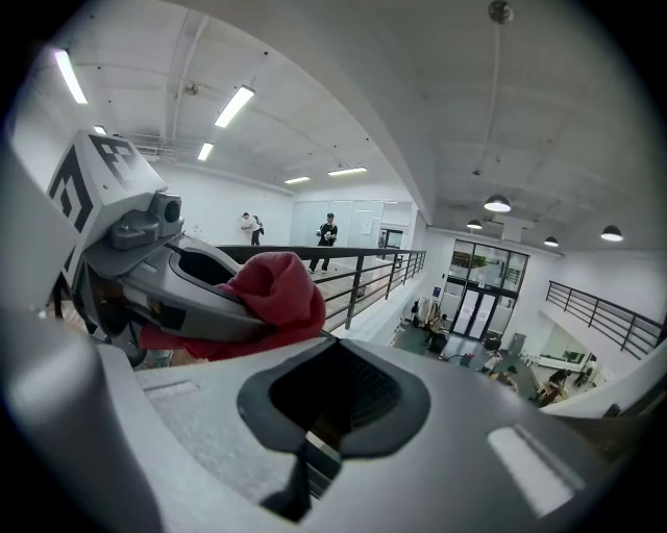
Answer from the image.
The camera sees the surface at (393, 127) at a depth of 1.2 m.
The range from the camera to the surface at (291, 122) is 2.8 m.
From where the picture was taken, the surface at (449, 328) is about 6.2 m away.
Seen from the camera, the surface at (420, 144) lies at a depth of 2.0 m.
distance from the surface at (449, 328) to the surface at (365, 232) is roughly 6.1 m
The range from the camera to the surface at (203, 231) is 4.3 m.
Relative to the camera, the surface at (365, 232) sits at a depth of 4.8 m.
